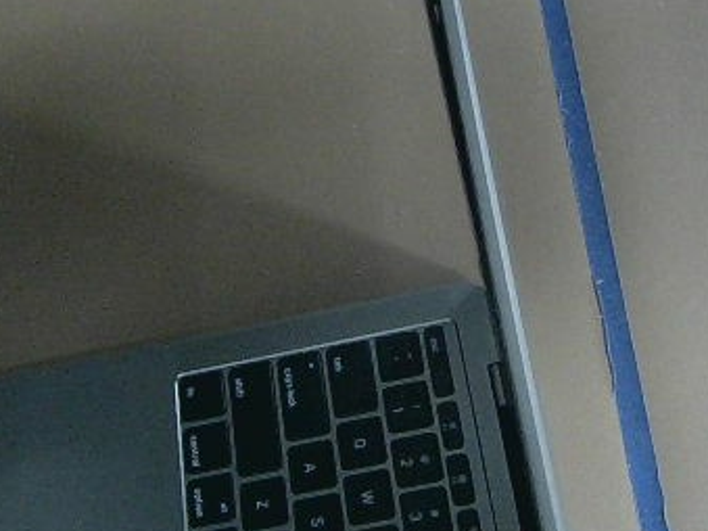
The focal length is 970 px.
Roughly how far is the spot at (621, 226) from the spot at (374, 13) in the actual scene? Answer: It comes to 14.2 cm.
Roughly how far is the spot at (176, 402) from the spot at (107, 521) in the actual scene? Answer: It comes to 4.9 cm.
Roughly how far is the spot at (450, 417) from the spot at (706, 132) in the actual scene? Answer: It comes to 14.9 cm.
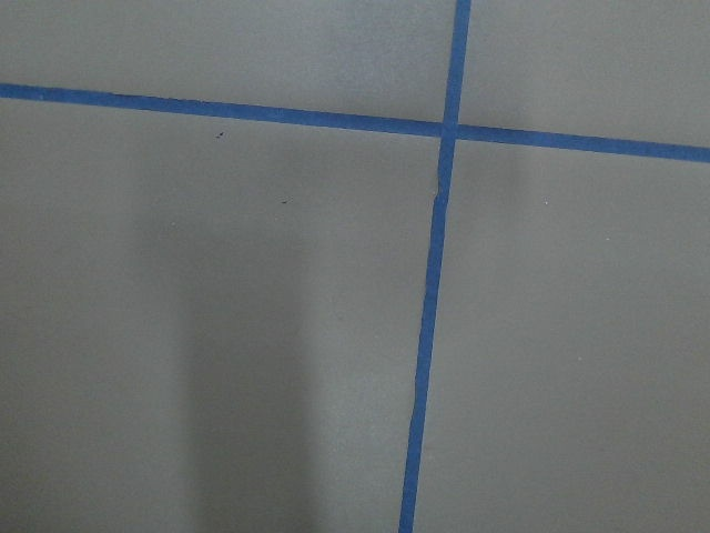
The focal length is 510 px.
Roughly how far is the spot at (365, 32) from the spot at (107, 132) in the actual scene? Answer: It comes to 19.4 cm.
Roughly how far is the spot at (127, 500) from the spot at (416, 361) in the actual scene? Answer: It comes to 23.8 cm.
Roughly how far is the spot at (26, 272) from the spot at (381, 188) in the actual scene? Answer: It comes to 26.3 cm.
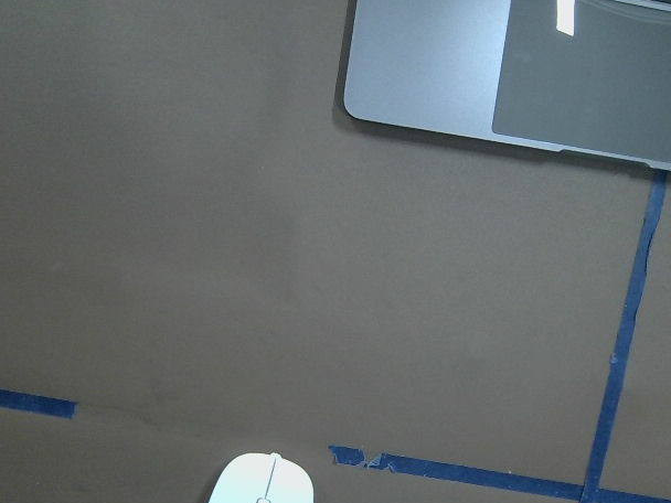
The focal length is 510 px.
Roughly how far is the spot at (72, 18) from the spot at (328, 113) in the actual scene? Answer: It comes to 14.6 cm.
Roughly how far is the spot at (615, 298) from the spot at (458, 481) in the actual scene? Answer: It comes to 14.2 cm.
Roughly how far is the spot at (200, 65) from the spot at (417, 118) in the actual scene? Answer: It comes to 12.3 cm.
